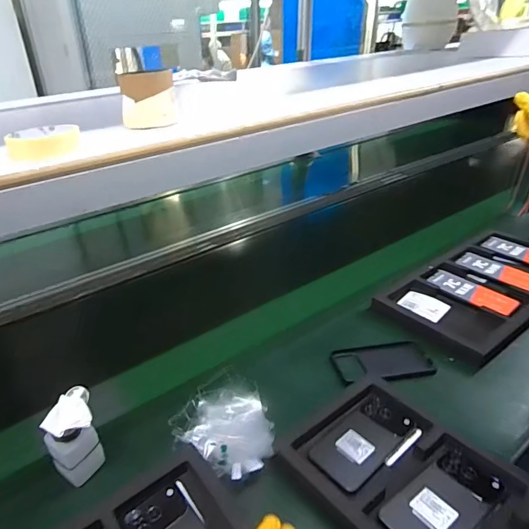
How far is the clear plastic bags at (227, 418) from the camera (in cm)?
59.2
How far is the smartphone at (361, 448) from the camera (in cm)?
55.8
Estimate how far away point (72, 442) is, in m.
0.506
